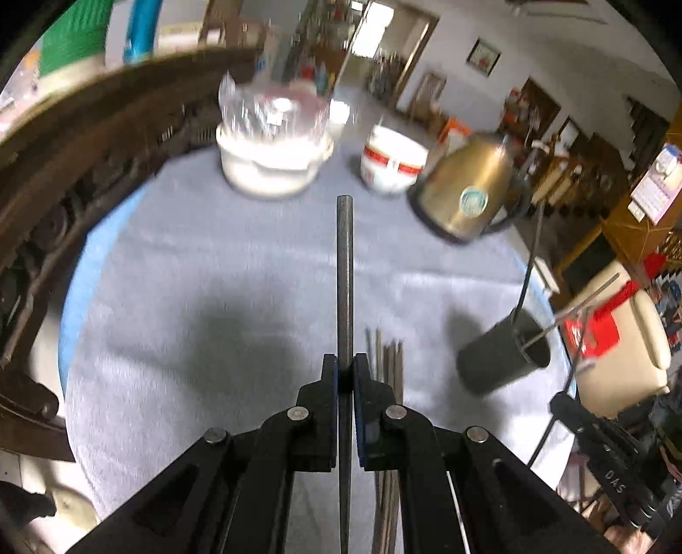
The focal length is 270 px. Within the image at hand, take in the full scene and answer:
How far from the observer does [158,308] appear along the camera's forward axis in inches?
8.66

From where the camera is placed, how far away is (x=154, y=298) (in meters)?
0.225

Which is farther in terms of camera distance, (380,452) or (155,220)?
(155,220)

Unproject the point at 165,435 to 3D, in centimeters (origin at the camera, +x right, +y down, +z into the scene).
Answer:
(-14.6, 12.8, 15.4)

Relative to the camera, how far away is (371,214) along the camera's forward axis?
0.438 meters

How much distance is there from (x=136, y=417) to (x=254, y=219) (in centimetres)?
27.9

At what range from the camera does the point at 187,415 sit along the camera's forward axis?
17.3cm

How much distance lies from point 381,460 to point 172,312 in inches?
9.54

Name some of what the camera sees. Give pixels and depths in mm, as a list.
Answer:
- dark chopstick [344, 273]: 104 mm
- grey cloth [212, 278]: 265 mm

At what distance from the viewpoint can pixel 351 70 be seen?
3.607 meters

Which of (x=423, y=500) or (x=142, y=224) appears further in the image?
(x=142, y=224)

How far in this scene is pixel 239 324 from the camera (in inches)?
9.60

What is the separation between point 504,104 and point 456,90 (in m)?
0.989

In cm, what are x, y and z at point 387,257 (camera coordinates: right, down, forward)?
(6.7, -2.9, 38.0)

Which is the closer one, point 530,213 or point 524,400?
point 524,400

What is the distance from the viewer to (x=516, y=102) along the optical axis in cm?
320.6

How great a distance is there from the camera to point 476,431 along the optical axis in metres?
0.065

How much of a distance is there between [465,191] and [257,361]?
0.401m
